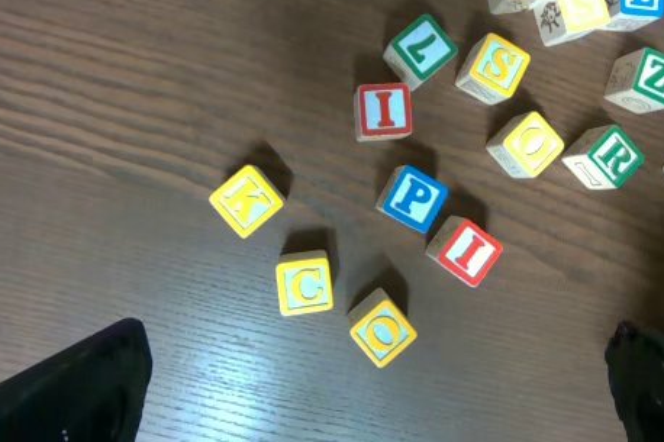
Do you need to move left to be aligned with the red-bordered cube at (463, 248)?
no

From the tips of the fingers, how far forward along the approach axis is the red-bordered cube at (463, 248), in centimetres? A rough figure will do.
about 16 centimetres

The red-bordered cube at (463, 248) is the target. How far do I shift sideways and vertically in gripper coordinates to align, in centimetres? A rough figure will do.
right: 5 centimetres, down: 8 centimetres

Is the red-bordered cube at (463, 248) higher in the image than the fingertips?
yes

